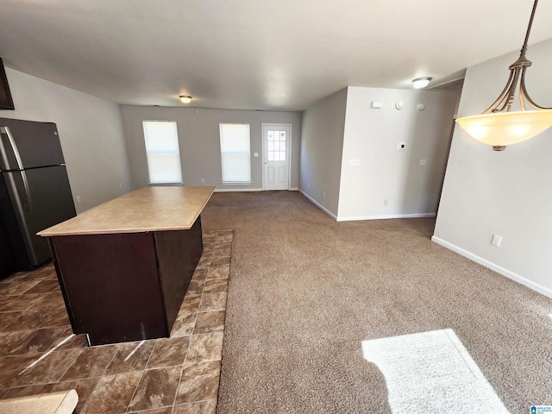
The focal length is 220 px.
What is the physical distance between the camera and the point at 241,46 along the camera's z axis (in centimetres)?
223

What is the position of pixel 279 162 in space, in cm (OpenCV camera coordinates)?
(12, -137, 683)

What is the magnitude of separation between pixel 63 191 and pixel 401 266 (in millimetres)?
4351

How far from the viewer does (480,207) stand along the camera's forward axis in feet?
8.87

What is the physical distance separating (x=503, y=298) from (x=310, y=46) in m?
3.07

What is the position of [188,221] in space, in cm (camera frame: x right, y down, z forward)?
(-62, 10, 156)

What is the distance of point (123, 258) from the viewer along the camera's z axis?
4.89 ft

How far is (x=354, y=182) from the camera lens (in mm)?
4113

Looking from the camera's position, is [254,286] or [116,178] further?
[116,178]

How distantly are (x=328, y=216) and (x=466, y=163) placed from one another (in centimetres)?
233

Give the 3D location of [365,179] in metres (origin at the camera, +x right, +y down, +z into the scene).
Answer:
(1.66, -0.51, 4.13)

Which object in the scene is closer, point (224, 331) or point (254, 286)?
point (224, 331)

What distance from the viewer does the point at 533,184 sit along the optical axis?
221 cm

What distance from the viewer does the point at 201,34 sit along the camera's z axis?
2.00m

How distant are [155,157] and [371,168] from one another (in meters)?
5.57

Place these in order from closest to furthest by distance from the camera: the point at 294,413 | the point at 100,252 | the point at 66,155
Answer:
the point at 294,413 → the point at 100,252 → the point at 66,155

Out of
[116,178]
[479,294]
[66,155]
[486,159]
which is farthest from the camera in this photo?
[116,178]

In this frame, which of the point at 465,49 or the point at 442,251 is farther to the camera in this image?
the point at 442,251

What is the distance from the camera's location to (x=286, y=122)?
21.4 ft

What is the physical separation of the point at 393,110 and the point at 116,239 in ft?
14.3

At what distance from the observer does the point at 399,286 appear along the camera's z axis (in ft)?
7.51

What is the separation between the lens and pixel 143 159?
20.0 feet

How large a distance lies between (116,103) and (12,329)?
536cm
